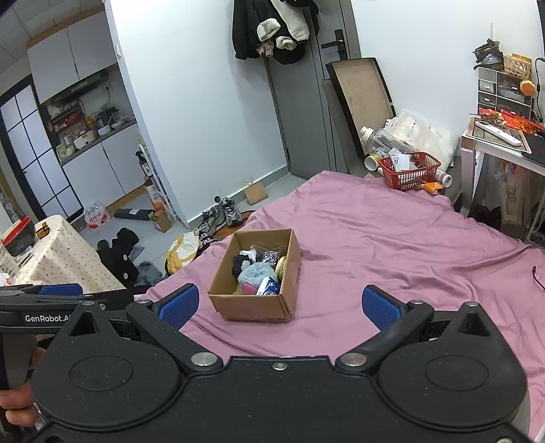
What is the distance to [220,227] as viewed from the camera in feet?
5.400

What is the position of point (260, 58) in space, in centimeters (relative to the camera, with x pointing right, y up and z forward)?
(-13.1, 116.9, 151.2)

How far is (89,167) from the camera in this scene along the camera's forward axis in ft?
6.511

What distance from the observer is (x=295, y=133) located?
177.3 centimetres

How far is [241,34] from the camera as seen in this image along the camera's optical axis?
1.208 metres

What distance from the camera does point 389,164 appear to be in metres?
0.856

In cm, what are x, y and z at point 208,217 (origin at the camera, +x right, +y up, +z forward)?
(-44.9, 4.1, 158.9)

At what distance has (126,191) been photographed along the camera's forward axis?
234.2 cm

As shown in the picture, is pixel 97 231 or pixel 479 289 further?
pixel 97 231

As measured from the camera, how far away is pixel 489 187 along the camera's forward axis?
0.860m

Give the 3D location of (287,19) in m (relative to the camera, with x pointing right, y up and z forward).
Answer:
(0.044, 1.075, 1.015)

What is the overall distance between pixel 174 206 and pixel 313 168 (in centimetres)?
104.6

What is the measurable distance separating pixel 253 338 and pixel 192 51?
61.14 inches

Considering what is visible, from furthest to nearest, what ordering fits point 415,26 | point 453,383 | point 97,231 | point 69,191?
point 69,191 > point 97,231 > point 415,26 > point 453,383

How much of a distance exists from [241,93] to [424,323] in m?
1.769

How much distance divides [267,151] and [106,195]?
1.765 m

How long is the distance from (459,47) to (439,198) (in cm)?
66.4

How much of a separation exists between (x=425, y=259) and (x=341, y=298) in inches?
8.75

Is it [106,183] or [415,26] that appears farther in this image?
[106,183]

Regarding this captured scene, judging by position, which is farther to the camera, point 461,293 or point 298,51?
point 298,51

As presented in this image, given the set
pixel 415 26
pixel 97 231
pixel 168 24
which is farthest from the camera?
pixel 97 231

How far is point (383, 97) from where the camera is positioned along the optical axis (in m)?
1.055

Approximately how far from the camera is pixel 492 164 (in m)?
0.796
